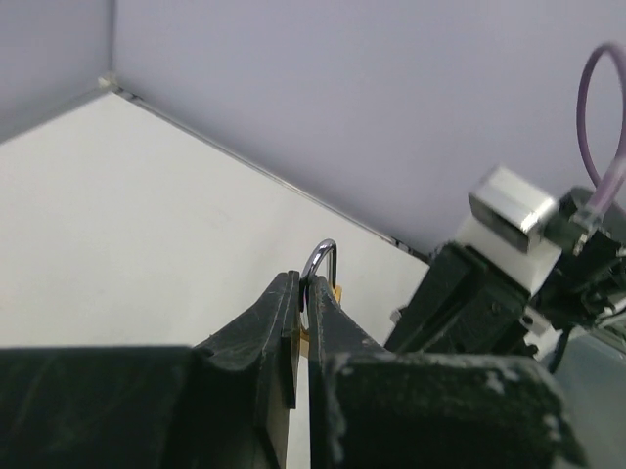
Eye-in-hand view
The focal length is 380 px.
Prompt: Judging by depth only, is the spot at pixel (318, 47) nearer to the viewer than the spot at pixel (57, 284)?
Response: No.

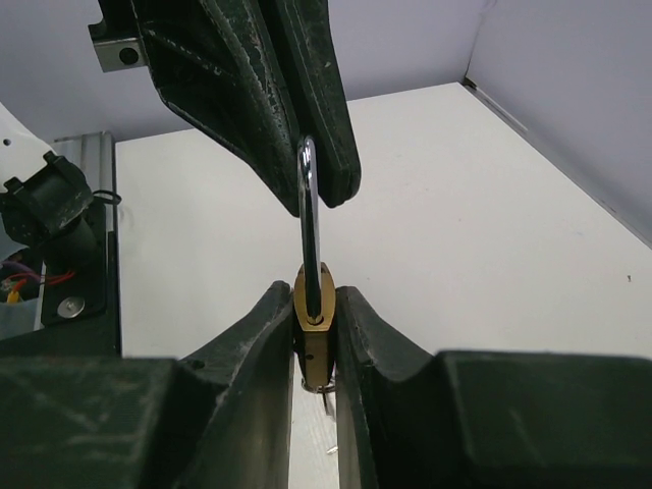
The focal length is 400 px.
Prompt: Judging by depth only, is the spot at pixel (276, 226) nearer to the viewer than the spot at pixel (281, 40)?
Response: No.

